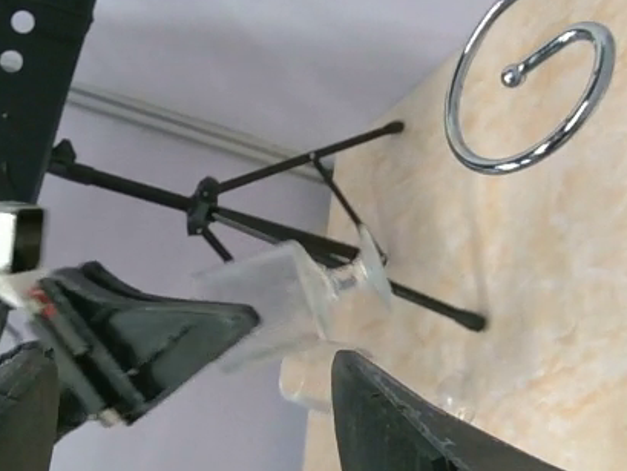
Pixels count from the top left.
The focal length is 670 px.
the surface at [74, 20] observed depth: 0.662 metres.
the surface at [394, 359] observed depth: 0.804 metres.
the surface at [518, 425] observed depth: 0.605 metres.
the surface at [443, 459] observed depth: 0.088 metres.
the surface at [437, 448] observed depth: 0.091 metres.
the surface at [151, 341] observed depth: 0.376 metres.
